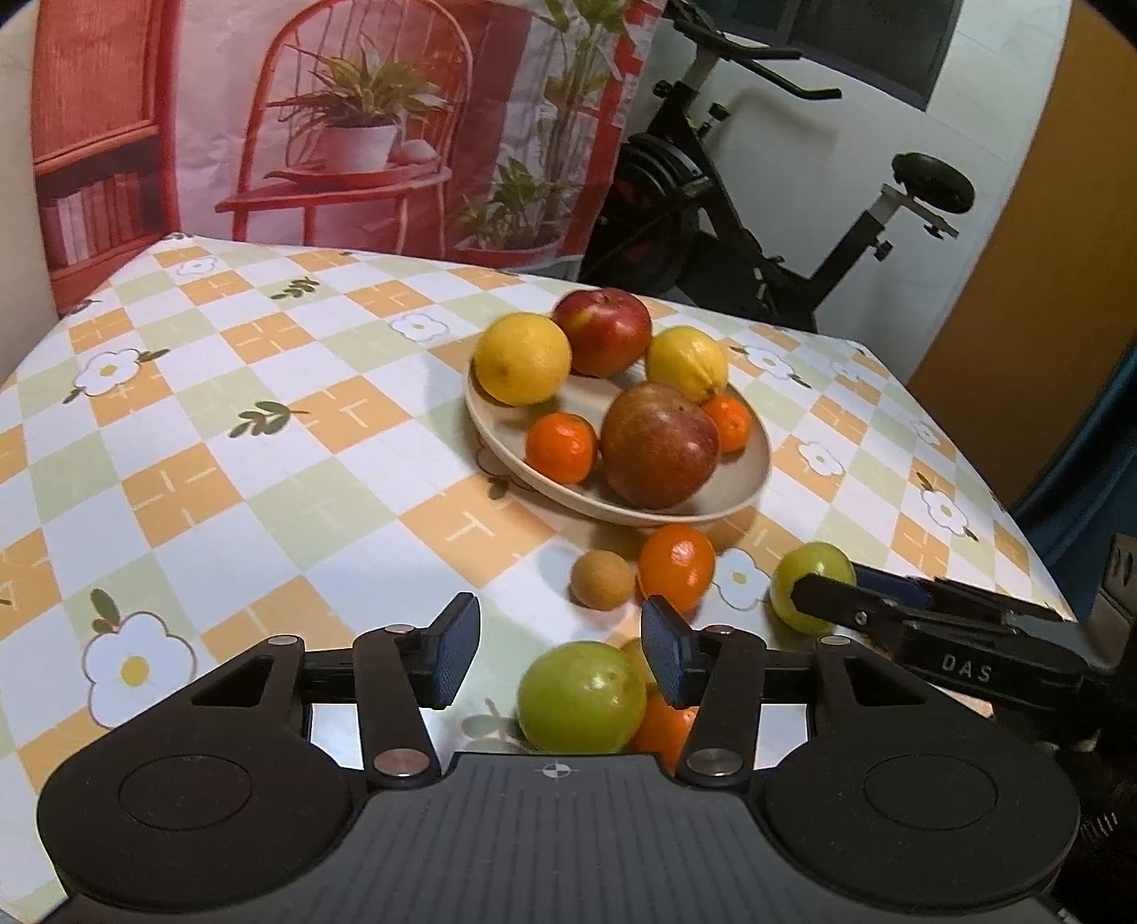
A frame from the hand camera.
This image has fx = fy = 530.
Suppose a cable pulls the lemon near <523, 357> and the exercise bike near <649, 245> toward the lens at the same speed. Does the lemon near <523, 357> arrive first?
yes

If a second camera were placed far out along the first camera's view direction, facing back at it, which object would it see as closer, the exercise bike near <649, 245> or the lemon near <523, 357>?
the exercise bike

